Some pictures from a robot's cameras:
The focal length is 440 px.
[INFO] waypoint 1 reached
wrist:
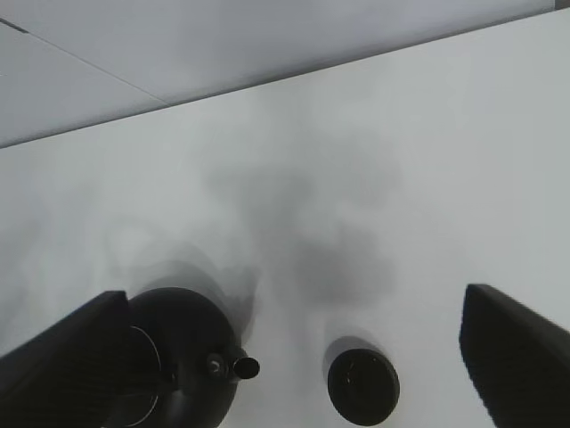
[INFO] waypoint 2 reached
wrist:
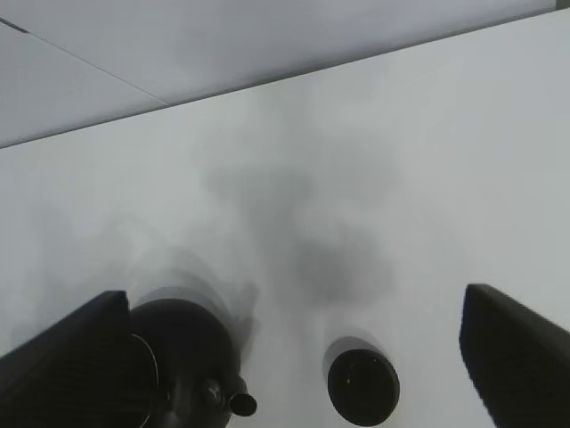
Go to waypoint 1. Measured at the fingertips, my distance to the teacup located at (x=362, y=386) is 0.24 m.
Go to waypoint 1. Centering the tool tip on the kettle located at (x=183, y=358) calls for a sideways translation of 0.07 m to the left.
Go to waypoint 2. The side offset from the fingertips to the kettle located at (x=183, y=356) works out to 0.07 m to the left.
